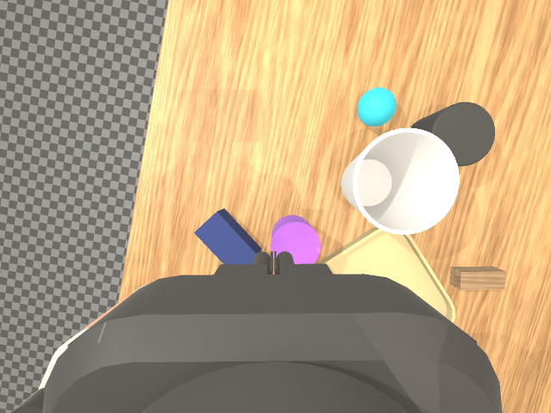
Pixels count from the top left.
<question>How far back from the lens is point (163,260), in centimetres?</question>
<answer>26.6 centimetres</answer>
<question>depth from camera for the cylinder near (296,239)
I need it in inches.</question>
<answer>8.4 inches</answer>
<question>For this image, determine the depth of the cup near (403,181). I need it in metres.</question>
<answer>0.237 metres</answer>
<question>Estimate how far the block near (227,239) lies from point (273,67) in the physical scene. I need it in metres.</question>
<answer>0.171 metres</answer>
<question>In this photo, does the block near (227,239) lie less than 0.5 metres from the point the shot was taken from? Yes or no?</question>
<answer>yes</answer>
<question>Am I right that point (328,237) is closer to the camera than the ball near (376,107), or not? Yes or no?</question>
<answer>no</answer>
